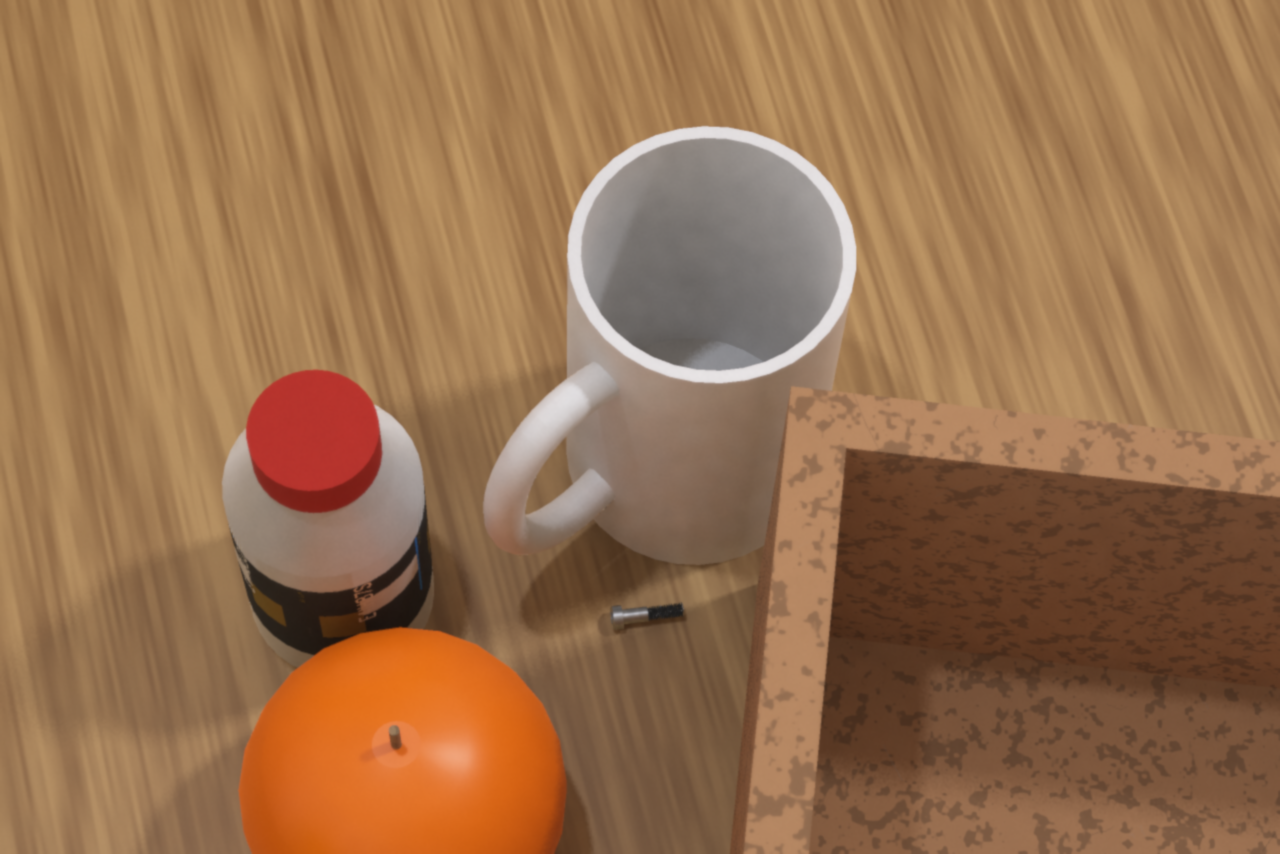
**Question:** Find the real distance, not the image one, between the bolt located at (x=643, y=614) and the bottle located at (x=327, y=516). [millimeters] No need to be exact.
**Answer:** 110 mm

**Question:** What distance is the bolt located at (x=643, y=614) from the camera at, in millimeters? No need to be exact.
**Answer:** 752 mm

**Question:** How far is the mug located at (x=692, y=295) located from pixel (x=54, y=496), in millimeters? No need to be exact.
**Answer:** 173 mm

